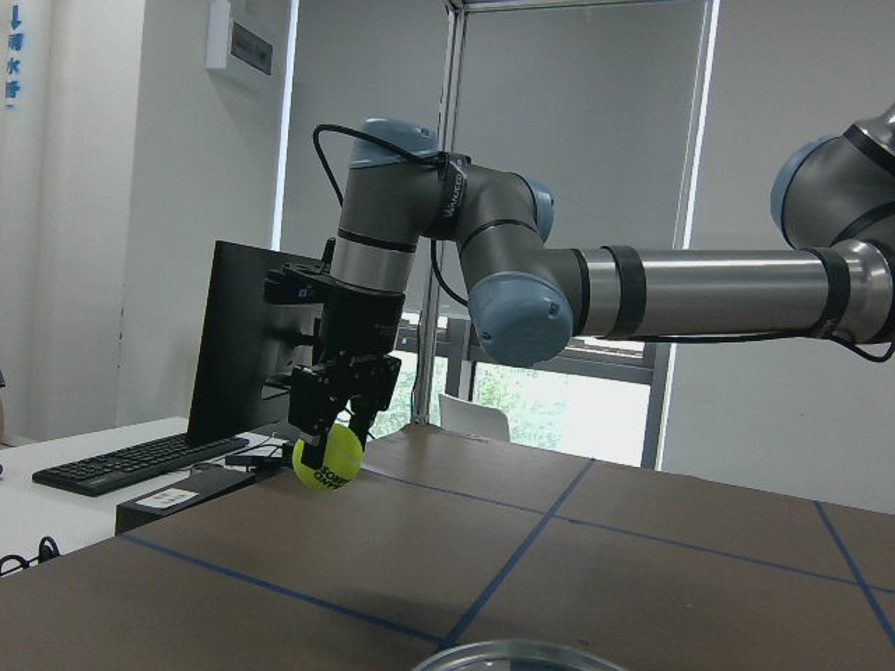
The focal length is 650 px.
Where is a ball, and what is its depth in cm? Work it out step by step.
Location: (343, 455)
Opposite edges: (296, 474), (360, 445)
Apparent size = √((360 − 296)² + (474 − 445)²) = 70 px
Actual size ≈ 6.6 cm
Distance from the camera = focal length × actual size ÷ apparent size = 650 × 6.6 ÷ 70 = 61.3 cm
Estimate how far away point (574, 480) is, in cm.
113.9
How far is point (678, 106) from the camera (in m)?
2.355
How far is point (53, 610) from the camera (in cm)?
56.1
